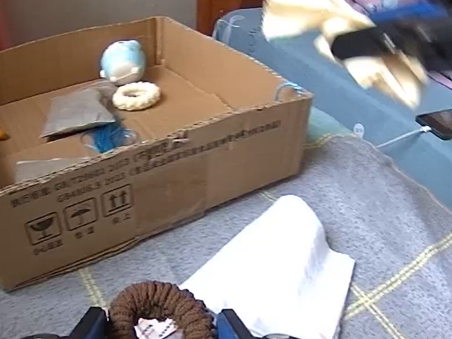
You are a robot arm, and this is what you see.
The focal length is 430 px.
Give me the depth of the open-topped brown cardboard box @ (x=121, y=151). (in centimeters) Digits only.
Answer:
24.6
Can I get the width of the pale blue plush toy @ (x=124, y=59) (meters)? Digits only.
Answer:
0.051
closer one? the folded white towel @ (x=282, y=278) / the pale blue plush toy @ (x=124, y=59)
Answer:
folded white towel
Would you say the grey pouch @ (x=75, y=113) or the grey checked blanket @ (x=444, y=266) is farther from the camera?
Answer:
grey pouch
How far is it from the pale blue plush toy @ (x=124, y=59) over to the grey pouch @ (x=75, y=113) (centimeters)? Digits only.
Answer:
10.1
